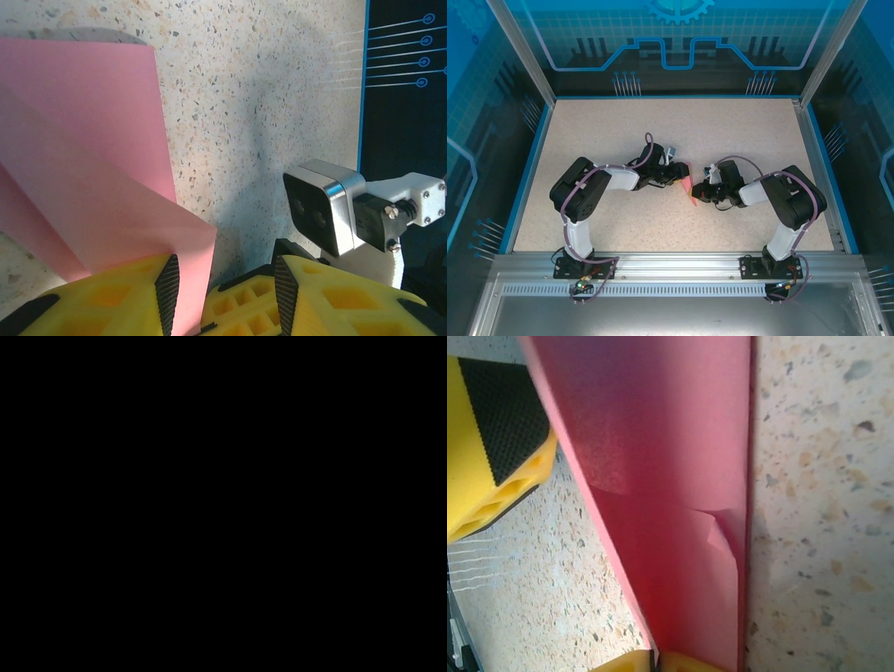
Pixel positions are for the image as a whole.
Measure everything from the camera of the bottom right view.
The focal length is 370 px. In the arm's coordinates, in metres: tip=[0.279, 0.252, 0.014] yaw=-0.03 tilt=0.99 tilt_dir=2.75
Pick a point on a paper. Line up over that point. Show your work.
Paper: at (670, 445)
Spot straight below the gripper: (683, 661)
Offset right in the image ≈ 0.006 m, after correcting for the viewing angle (in raw pixels, the point is left of the landing spot)
Offset up in the image ≈ 0.054 m
Image right, in the arm's axes = (cos(yaw), sin(yaw)) = (cos(-0.03), sin(-0.03)) = (1.000, -0.030)
Image up, in the arm's axes = (-sin(yaw), cos(yaw)) = (0.030, 1.000)
Move = offset right · image right + offset up · image up = 0.006 · (1.000, -0.030) + 0.054 · (0.030, 1.000) = (0.008, 0.054) m
Target = tip + move = (0.279, 0.252) + (0.008, 0.054) = (0.287, 0.306) m
Length of the move = √(0.008² + 0.054²) = 0.055 m
Lined up before moving (within 0.02 m)? 0.055 ≥ 0.02, so no
